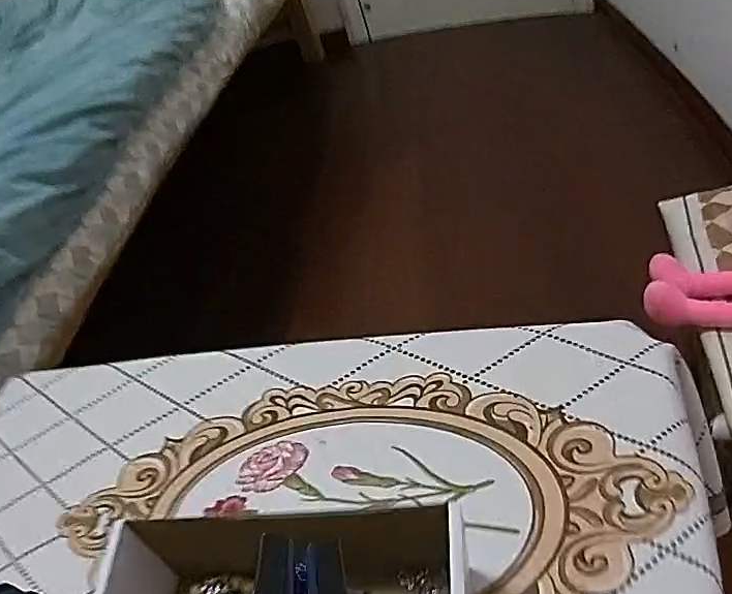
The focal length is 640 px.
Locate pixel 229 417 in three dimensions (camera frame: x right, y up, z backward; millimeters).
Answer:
(-98, -86, -444)

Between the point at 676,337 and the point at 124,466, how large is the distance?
0.668 m

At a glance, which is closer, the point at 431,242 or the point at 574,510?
the point at 574,510

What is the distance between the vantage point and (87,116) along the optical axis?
2.595 feet

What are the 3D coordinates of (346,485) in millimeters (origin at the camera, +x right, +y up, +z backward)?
(-11, -115, -380)

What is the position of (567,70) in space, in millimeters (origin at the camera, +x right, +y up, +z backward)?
(623, 706, -1814)

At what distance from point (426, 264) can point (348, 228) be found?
0.750ft

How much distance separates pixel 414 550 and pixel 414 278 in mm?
944

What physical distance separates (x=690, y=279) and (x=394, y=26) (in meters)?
1.886

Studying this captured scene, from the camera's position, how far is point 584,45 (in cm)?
194.5

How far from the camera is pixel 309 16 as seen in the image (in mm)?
2205

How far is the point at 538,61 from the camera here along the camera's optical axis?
1.896 m

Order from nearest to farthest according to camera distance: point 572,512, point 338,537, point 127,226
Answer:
point 338,537
point 572,512
point 127,226

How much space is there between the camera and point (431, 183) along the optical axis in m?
1.472

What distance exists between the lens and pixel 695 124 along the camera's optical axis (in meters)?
1.468

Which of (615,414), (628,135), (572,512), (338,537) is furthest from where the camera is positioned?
(628,135)

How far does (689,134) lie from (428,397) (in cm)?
137.4

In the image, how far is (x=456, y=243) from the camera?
4.218 ft

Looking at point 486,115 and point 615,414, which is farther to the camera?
point 486,115

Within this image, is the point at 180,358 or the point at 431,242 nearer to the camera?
the point at 180,358

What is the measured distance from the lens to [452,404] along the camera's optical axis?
41.1cm

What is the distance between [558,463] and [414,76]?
1.804 metres

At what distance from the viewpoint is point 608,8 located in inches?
80.08
